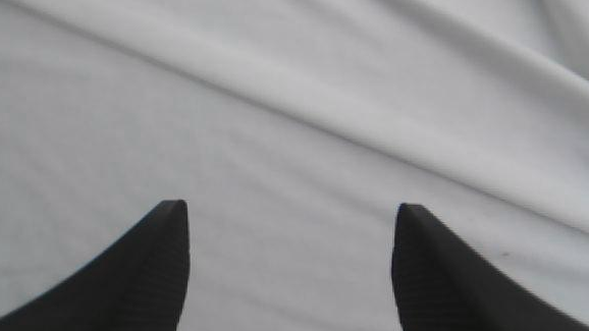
Compute the distance along the gripper's forward axis from the finger tips to the white cloth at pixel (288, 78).
A) 20.5 cm
B) 34.9 cm
Answer: A
Is the white cloth within 1 cm of the gripper's line of approach?
A) No
B) Yes
Answer: A
